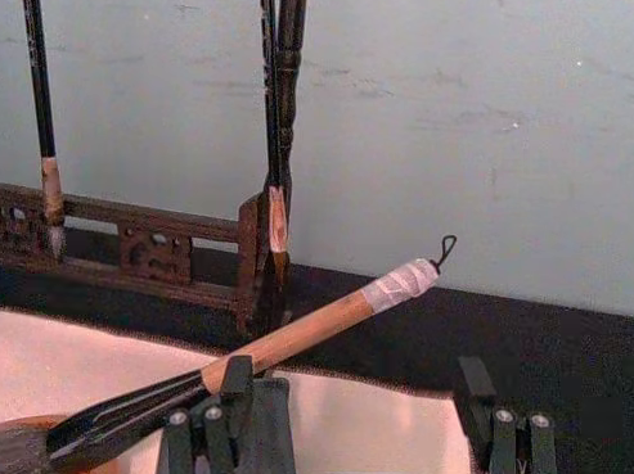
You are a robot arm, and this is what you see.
<question>Could you estimate how far the spot at pixel (561, 50) is from the camera?
(a) 22.2cm (b) 36.7cm</question>
<answer>b</answer>
<question>Could you estimate how far the spot at pixel (100, 377) is from the camera?
(a) 7.3cm (b) 15.6cm (c) 3.5cm (d) 33.2cm</question>
<answer>d</answer>
<question>Could you estimate how far the spot at pixel (319, 239) is from the camera?
(a) 47.5cm (b) 27.9cm (c) 138.0cm (d) 81.0cm</question>
<answer>a</answer>
<question>Could you estimate how far the spot at pixel (386, 283) is from the camera?
(a) 22.5cm (b) 46.8cm</question>
<answer>a</answer>
